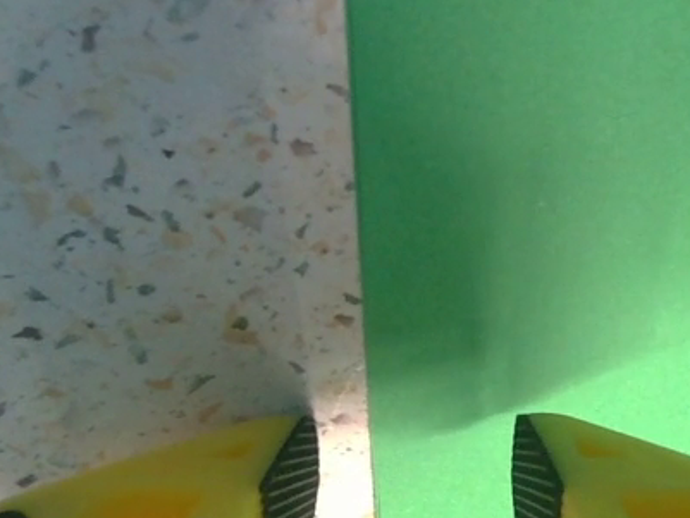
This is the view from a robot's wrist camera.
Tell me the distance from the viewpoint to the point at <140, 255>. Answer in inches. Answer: 3.1 inches, roughly.
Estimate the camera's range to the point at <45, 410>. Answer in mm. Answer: Approximately 85 millimeters.
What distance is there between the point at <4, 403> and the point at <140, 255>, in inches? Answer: I get 1.0 inches.
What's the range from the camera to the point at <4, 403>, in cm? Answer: 8.3 centimeters from the camera.
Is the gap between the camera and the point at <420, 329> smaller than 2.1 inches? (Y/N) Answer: N
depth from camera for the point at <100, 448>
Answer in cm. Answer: Somewhere near 8.9 centimeters.
